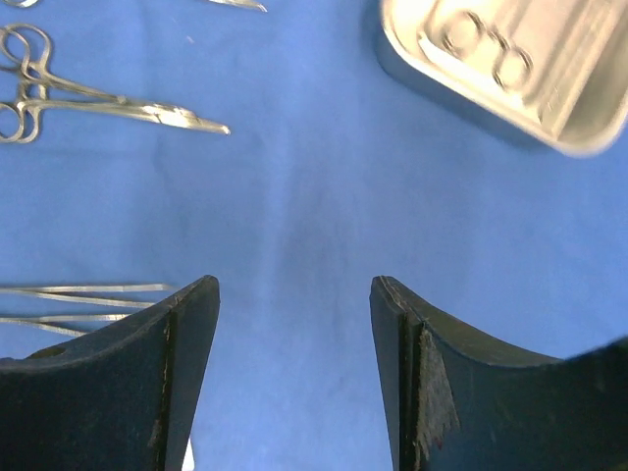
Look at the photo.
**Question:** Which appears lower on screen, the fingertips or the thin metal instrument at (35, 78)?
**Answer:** The fingertips

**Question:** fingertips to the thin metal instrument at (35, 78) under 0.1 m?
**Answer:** No

